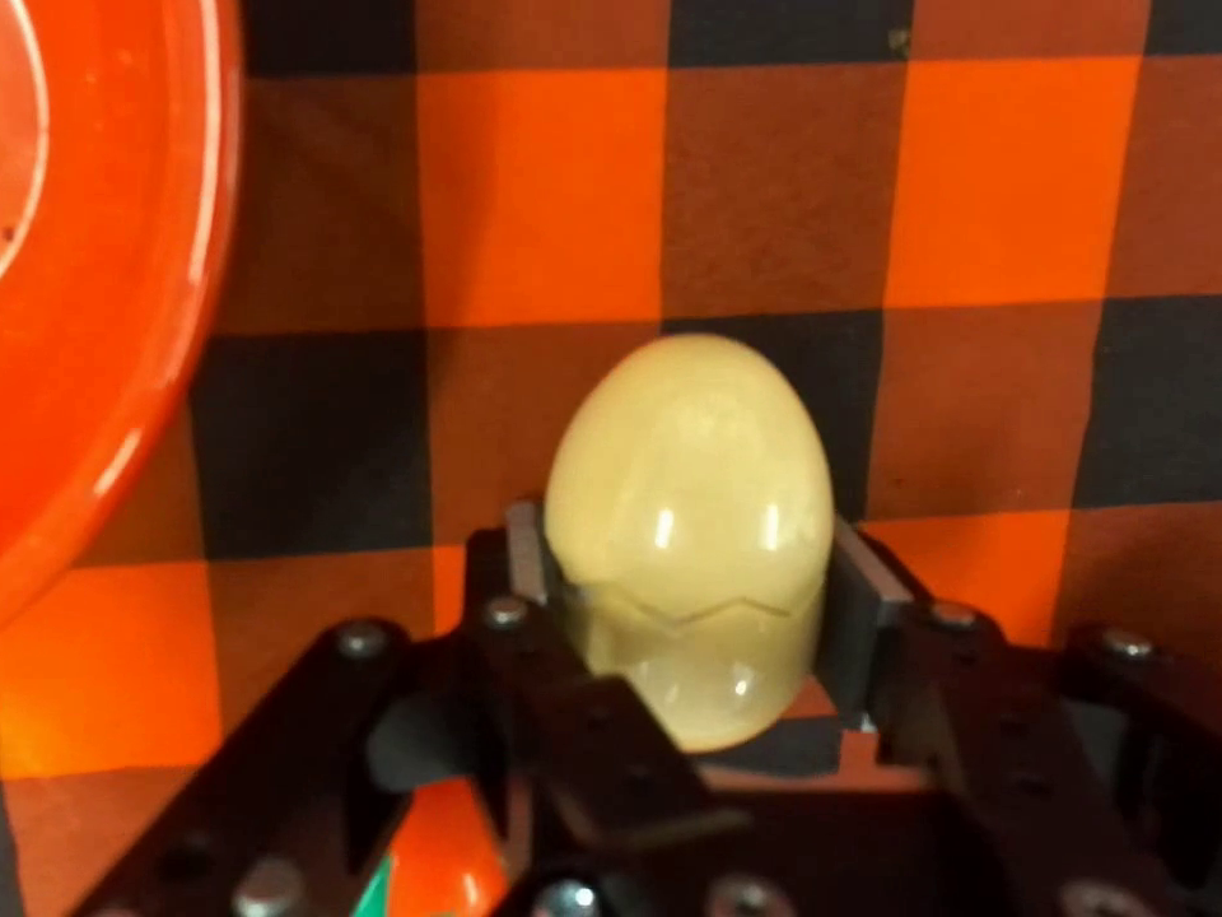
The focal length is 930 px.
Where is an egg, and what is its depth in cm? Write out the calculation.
Location: (686, 504)
Opposite edges: (549, 543), (830, 543)
Span in the image = 830 - 549 = 281 px
Physical span ≈ 4.5 cm
Depth = focal length · physical span / span in the image = 930 · 4.5 / 281 = 14.9 cm
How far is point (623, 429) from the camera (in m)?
0.149
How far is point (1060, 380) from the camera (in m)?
0.170
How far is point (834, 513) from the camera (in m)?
0.165
